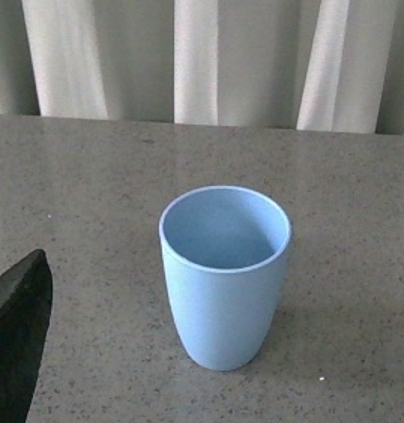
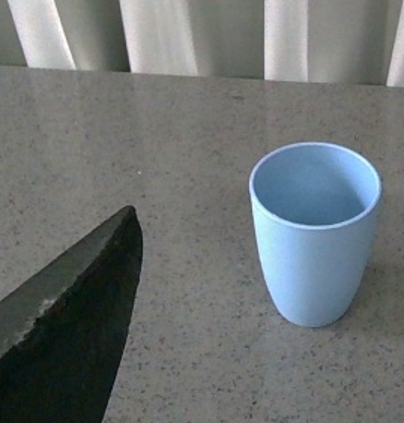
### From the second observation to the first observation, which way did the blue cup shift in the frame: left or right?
left

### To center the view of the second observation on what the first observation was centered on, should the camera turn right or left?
right

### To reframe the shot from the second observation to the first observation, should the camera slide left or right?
right

